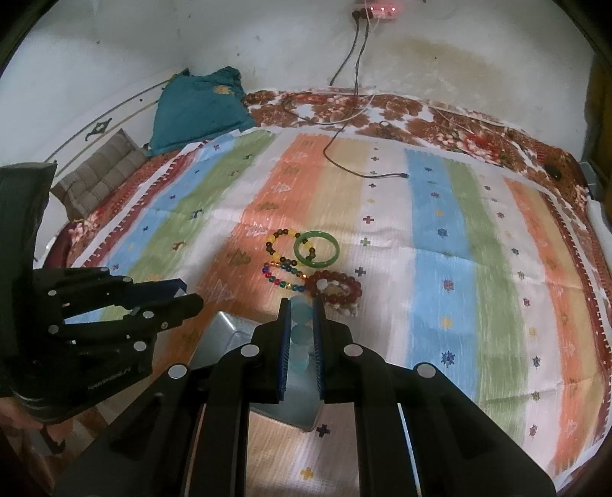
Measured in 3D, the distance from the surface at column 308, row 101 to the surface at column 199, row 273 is 79.7 cm.
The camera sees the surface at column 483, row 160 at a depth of 56.3 cm.
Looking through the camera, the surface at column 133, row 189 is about 55.3 cm away.
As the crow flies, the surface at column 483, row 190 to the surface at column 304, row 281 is 52.0 cm.
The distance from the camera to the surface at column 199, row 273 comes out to 35.1 cm.
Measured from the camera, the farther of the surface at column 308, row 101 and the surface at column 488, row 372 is the surface at column 308, row 101.
